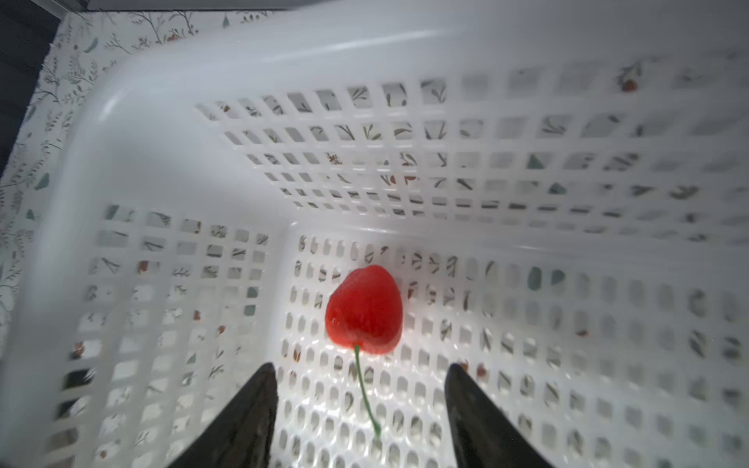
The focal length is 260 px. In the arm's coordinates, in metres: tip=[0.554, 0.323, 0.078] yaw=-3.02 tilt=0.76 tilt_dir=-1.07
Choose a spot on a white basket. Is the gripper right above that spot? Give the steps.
White basket: at (612, 270)
Where the gripper would land: (397, 350)
Offset right in the image ≈ 0.100 m
Offset up in the image ≈ 0.039 m
Image right, in the arm's axes = (cos(yaw), sin(yaw)) = (cos(-3.02), sin(-3.02)) = (-0.993, -0.121)
Image up, in the arm's axes = (-sin(yaw), cos(yaw)) = (0.121, -0.993)
Move = offset right * image right + offset up * image up = 0.100 * (-0.993, -0.121) + 0.039 * (0.121, -0.993) = (-0.095, -0.051) m
Target = tip + move = (0.554, 0.323) + (-0.095, -0.051) = (0.459, 0.272) m
Length of the move = sqrt((-0.095)^2 + (-0.051)^2) = 0.108 m
Lined up (within 0.02 m)? 0.108 >= 0.02, so no
